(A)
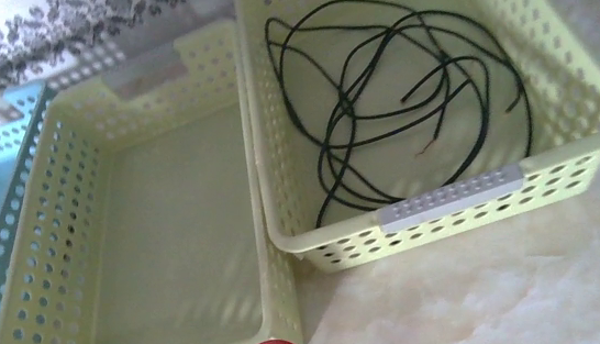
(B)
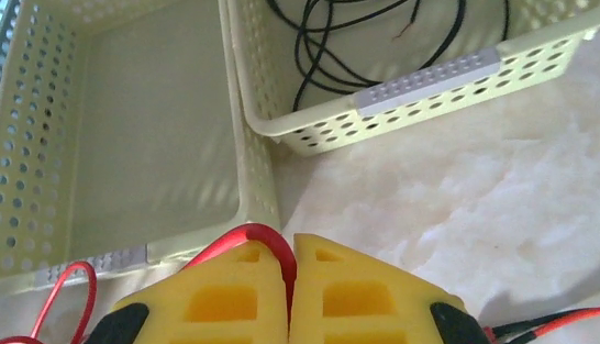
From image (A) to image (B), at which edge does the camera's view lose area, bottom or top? top
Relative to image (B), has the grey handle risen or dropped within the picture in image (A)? dropped
